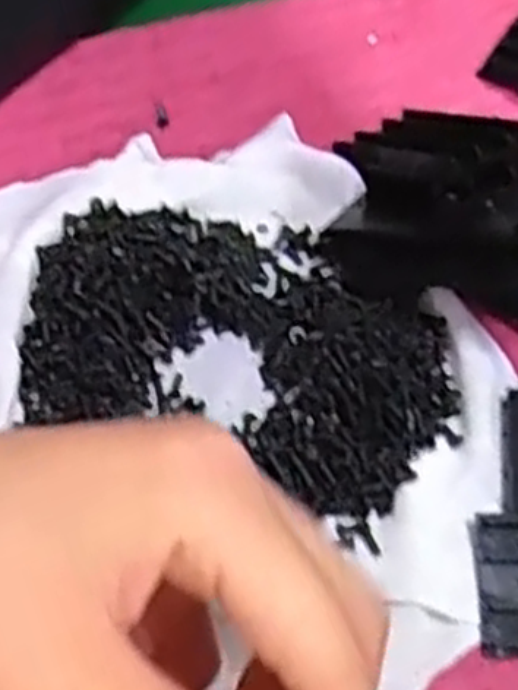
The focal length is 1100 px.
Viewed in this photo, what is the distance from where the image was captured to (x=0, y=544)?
19.6 cm

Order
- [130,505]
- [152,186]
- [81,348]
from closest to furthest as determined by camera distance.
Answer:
[130,505] → [81,348] → [152,186]

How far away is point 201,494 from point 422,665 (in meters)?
0.108

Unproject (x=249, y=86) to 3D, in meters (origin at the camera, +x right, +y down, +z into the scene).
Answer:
(-0.004, -0.086, 0.369)

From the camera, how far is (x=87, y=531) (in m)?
0.198

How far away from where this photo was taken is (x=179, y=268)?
0.314 m

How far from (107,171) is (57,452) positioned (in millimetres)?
144

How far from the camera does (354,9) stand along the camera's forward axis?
389 millimetres

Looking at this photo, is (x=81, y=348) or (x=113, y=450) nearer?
(x=113, y=450)

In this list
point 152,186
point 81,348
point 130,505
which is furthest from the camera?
point 152,186

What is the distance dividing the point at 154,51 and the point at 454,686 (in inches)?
8.56

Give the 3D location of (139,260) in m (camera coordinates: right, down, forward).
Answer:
(-0.034, -0.024, 0.310)

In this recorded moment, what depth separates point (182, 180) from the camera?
33.1cm

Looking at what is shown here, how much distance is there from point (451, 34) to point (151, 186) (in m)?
0.134

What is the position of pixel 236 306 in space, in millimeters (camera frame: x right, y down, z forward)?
(-7, -11, 318)

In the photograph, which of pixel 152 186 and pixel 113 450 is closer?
pixel 113 450

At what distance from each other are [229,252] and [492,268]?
7.5 centimetres

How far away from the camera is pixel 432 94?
385mm

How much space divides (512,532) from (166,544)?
0.399ft

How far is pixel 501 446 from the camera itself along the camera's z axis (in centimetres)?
30.9

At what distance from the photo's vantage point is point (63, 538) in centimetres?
19.7

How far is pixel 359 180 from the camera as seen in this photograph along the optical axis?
34.0 centimetres
